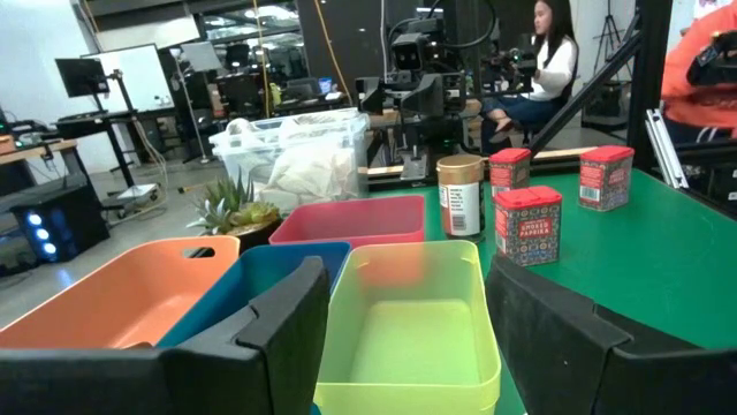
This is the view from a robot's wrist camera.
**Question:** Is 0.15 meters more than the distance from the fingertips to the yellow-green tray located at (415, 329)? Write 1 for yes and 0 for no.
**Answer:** 0

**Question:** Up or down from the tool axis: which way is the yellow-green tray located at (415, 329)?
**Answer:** down

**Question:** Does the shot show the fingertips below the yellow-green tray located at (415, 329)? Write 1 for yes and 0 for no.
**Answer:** 0

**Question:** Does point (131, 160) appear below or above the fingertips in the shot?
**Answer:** above

